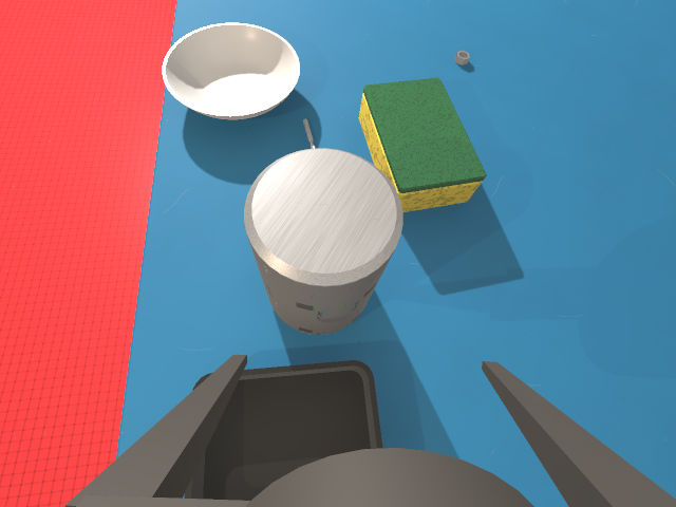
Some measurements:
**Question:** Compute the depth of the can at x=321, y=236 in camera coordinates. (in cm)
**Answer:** Approximately 15.4cm.

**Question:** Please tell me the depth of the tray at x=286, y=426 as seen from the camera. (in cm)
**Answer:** Approximately 21.8cm.

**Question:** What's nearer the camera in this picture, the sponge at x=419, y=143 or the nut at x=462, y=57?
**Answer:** The sponge.

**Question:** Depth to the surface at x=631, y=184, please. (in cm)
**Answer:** Approximately 32.4cm.

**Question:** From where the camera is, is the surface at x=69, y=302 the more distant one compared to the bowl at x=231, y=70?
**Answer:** Yes.

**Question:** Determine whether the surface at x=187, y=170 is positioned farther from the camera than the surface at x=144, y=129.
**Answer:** No.

